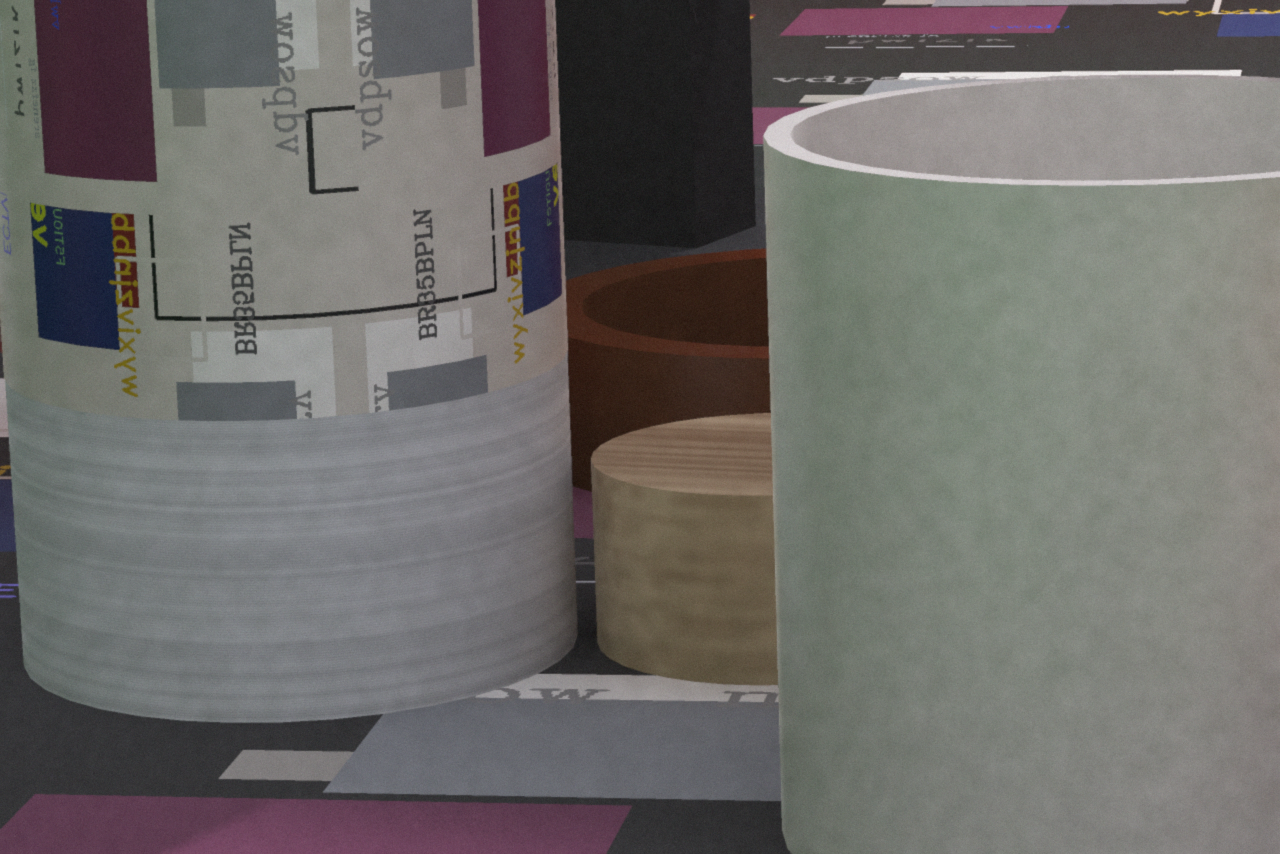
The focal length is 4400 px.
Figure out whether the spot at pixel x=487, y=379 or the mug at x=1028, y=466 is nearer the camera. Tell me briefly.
That's the mug at x=1028, y=466.
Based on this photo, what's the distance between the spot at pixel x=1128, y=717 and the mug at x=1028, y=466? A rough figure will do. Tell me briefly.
Straight line: 1 inch.
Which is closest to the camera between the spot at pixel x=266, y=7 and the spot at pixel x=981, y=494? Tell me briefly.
The spot at pixel x=981, y=494 is in front.
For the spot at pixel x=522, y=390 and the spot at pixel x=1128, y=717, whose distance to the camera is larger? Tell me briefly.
Farther: the spot at pixel x=522, y=390
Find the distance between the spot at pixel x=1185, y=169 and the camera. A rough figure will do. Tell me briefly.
21 inches.
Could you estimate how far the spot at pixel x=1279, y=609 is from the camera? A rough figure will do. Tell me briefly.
About 19 inches from the camera.
